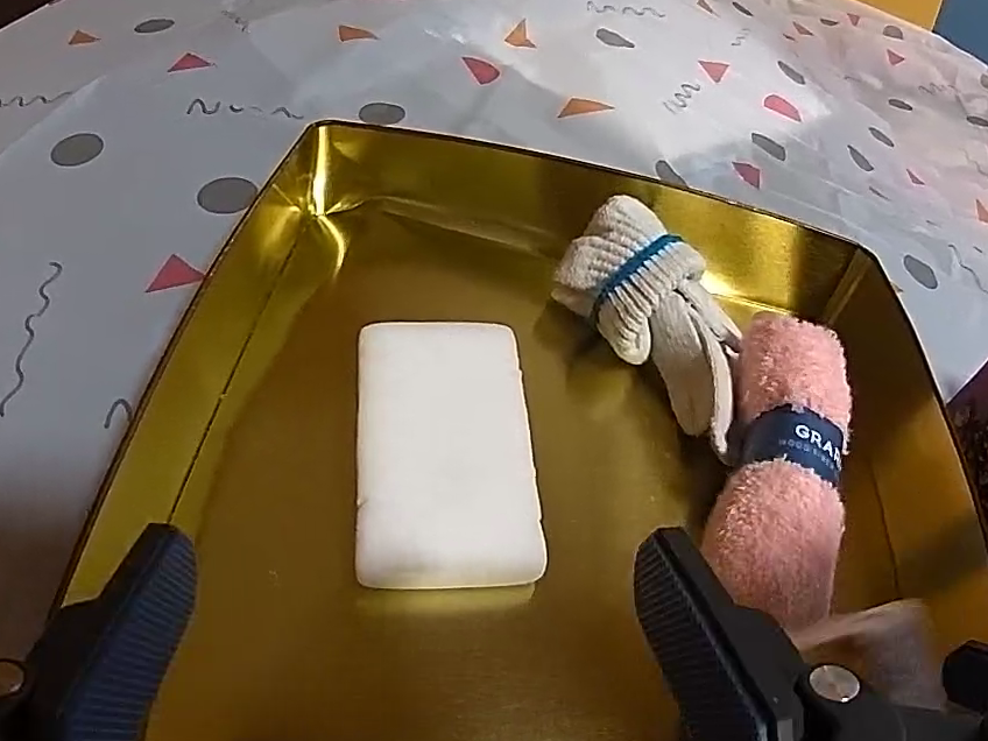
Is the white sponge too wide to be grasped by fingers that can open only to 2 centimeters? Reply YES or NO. YES
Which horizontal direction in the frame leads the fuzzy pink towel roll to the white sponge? left
